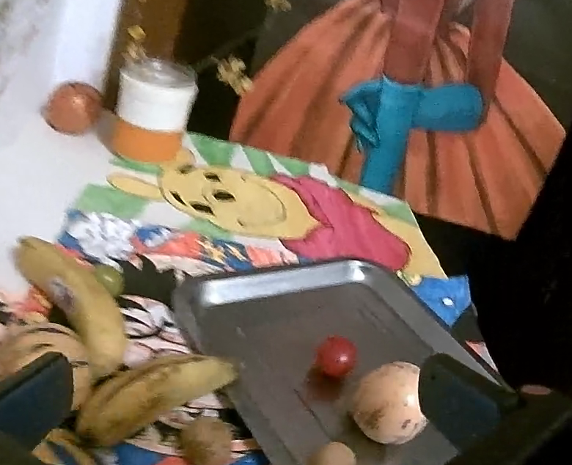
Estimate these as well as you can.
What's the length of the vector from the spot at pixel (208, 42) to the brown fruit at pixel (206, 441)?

Straight line: 0.714 meters.

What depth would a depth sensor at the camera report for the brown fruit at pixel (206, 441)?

The depth is 0.260 meters.

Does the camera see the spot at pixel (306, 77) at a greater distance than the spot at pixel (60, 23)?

yes

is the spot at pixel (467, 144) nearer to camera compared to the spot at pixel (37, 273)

no

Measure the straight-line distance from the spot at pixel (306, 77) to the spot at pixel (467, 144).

That's roughly 0.313 meters.

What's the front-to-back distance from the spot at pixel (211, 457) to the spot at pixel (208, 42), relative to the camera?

About 0.577 meters further away.

